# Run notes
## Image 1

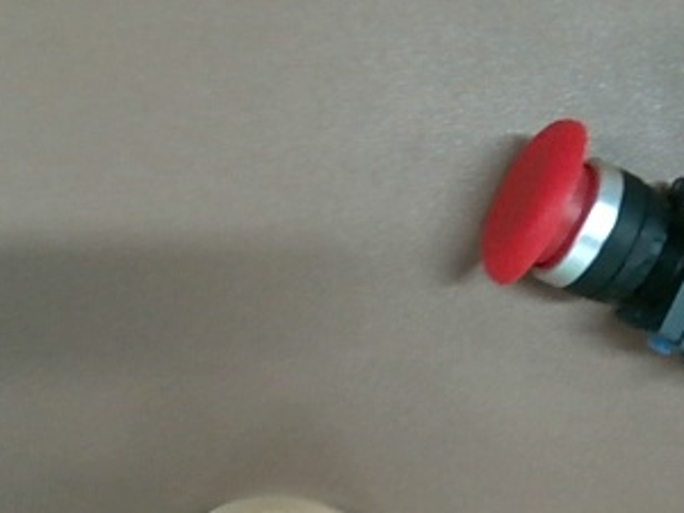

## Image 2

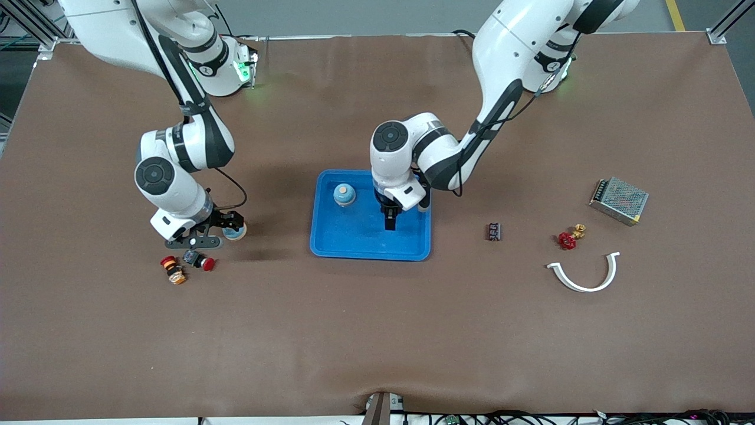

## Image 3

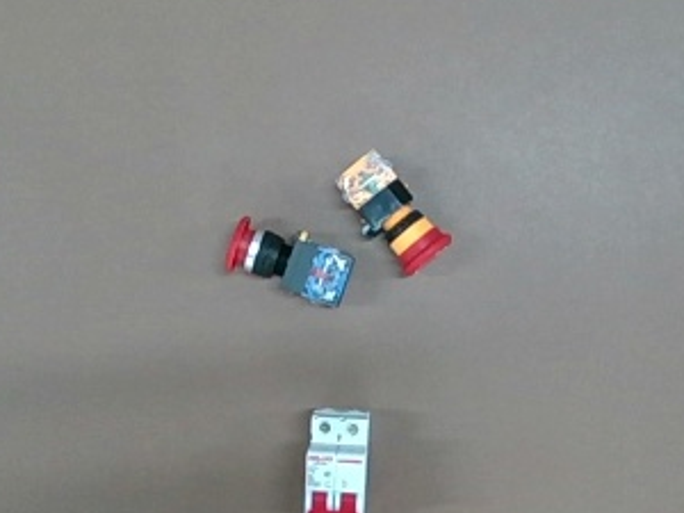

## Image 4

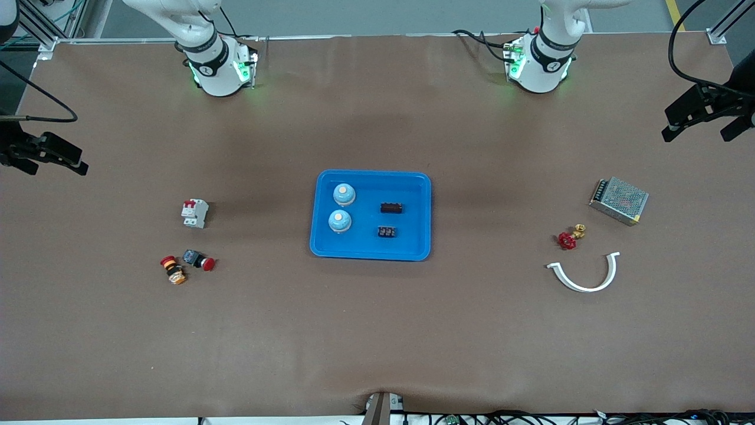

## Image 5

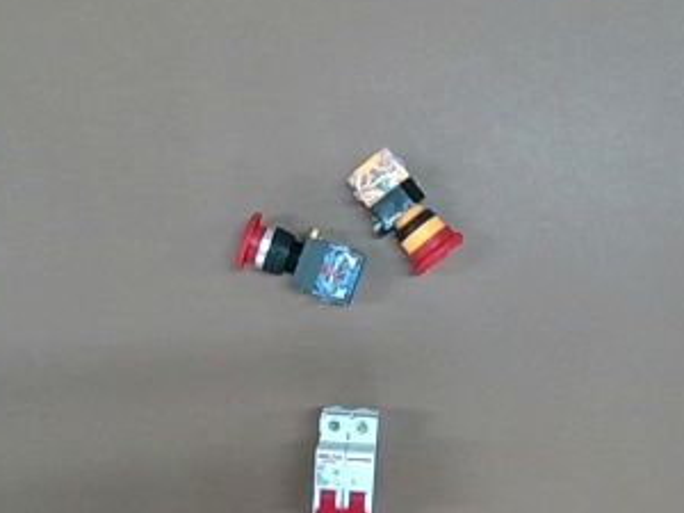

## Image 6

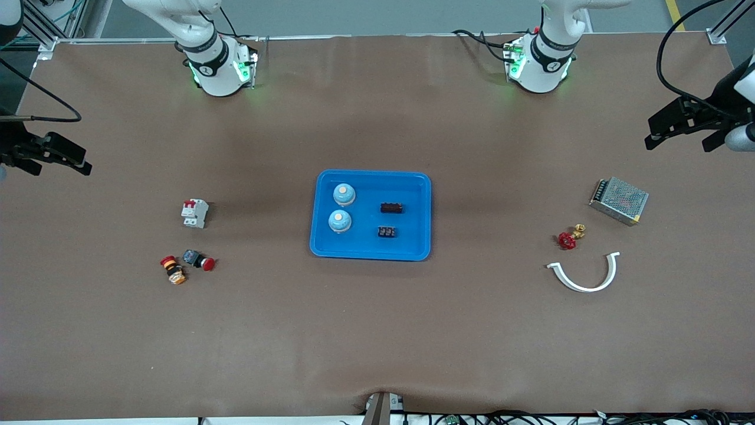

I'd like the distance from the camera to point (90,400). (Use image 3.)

594 mm

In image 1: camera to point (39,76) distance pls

207 mm

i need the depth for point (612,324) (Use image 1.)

214 mm

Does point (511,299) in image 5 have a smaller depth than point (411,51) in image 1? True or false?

false

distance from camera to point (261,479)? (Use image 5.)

587 mm

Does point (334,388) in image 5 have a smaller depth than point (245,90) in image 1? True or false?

false

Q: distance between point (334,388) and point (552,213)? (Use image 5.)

183 mm

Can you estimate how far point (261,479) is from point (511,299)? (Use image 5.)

206 mm

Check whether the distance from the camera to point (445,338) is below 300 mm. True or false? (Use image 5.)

false

